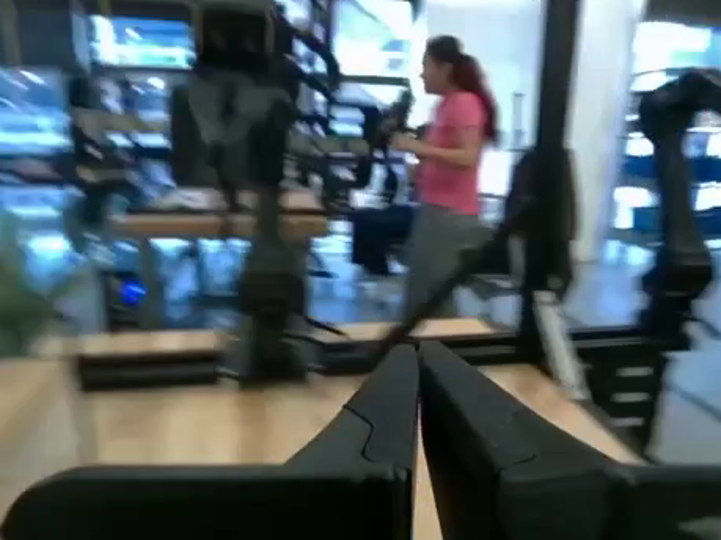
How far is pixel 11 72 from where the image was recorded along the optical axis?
320.7 centimetres

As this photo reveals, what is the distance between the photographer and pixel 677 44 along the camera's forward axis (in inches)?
147.70

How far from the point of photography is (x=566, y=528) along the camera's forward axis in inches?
1.73

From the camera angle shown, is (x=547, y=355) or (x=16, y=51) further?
(x=16, y=51)

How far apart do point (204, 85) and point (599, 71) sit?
4.28 meters

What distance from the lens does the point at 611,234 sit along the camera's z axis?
4165mm

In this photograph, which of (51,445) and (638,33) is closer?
(51,445)

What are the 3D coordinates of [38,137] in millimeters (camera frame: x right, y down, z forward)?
(-2066, -851, 3285)

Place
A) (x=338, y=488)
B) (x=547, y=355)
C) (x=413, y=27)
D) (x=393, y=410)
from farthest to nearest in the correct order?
(x=413, y=27), (x=547, y=355), (x=393, y=410), (x=338, y=488)

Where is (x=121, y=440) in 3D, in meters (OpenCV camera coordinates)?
(-0.247, 0.177, 0.526)

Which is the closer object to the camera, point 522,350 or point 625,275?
point 522,350

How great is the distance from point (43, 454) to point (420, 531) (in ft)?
1.14

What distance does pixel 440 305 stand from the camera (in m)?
0.68

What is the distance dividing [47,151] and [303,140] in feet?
11.91

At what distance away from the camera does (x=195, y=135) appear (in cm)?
31.0

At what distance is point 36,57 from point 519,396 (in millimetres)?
3754

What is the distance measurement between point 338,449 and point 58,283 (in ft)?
1.57

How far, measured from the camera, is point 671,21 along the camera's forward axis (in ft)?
12.18

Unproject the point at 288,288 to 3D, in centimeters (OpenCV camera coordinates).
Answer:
(-9.1, 2.3, 64.3)

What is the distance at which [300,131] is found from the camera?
1.109 ft

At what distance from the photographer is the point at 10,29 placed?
318.1 cm

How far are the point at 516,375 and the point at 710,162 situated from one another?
14.319 feet

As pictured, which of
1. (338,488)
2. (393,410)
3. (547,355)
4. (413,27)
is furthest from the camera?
(413,27)
